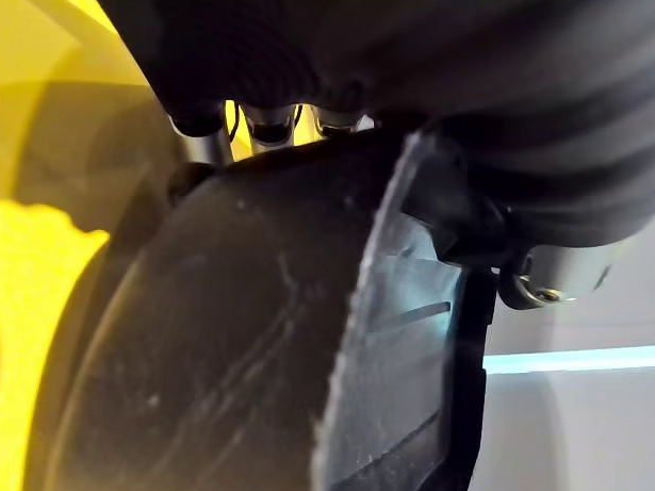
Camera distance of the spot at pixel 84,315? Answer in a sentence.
It's roughly 8.6 cm from the lens.
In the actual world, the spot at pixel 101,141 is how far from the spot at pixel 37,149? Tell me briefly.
Just about 1.8 cm.
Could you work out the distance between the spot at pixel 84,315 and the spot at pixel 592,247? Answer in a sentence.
They're about 13.5 cm apart.
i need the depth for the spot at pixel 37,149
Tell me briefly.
8.4 cm.
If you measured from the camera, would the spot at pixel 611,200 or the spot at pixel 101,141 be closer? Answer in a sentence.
Pretty sure it's the spot at pixel 611,200.
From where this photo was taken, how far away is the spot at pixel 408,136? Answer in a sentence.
It's 6.5 cm away.
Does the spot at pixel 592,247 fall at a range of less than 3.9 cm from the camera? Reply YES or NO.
NO
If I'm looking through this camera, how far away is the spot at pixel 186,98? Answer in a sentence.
It's about 7.6 cm away.
